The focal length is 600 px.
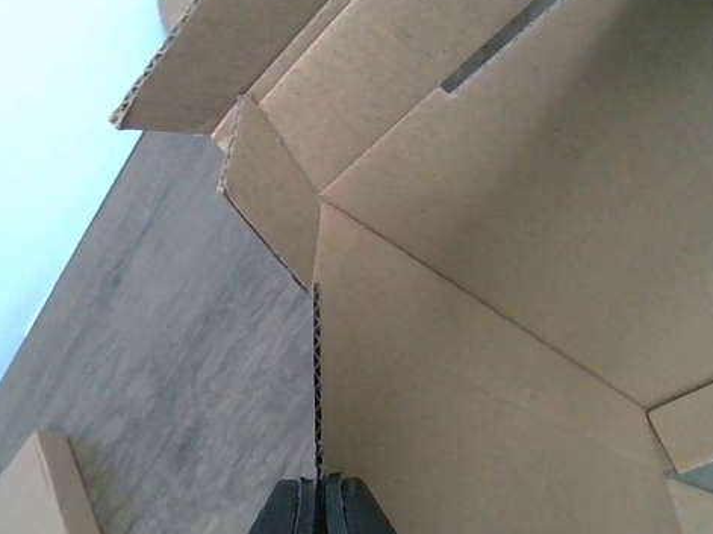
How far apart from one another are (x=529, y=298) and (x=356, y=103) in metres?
0.09

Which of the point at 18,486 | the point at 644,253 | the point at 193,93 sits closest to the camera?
the point at 193,93

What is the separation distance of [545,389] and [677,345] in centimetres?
5.9

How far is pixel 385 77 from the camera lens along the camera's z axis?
126 millimetres

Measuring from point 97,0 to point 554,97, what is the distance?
1.777ft

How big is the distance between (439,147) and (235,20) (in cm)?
6.0

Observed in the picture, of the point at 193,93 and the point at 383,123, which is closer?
the point at 193,93

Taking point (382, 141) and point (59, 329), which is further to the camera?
point (59, 329)

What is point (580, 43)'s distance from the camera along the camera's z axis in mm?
129

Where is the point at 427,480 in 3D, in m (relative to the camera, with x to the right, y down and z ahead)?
(0.016, 0.047, 0.130)

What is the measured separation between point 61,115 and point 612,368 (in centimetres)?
54.6

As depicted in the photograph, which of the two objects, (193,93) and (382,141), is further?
(382,141)

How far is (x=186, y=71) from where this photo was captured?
0.336ft

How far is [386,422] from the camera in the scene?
0.13m

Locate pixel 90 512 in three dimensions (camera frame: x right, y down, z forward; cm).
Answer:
(-21.3, 19.6, 44.9)

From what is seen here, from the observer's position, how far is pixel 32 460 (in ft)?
1.54

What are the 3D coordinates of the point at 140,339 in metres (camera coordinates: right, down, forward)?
(-0.184, 0.062, 0.491)

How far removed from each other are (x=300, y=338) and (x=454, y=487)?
266 millimetres

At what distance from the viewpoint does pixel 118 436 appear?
46.6 centimetres

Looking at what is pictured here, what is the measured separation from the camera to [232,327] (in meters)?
0.43

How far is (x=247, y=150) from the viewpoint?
11.8cm

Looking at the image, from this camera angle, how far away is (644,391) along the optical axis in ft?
0.79

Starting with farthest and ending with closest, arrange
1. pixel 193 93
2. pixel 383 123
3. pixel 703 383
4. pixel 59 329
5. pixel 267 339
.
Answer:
pixel 59 329
pixel 267 339
pixel 703 383
pixel 383 123
pixel 193 93
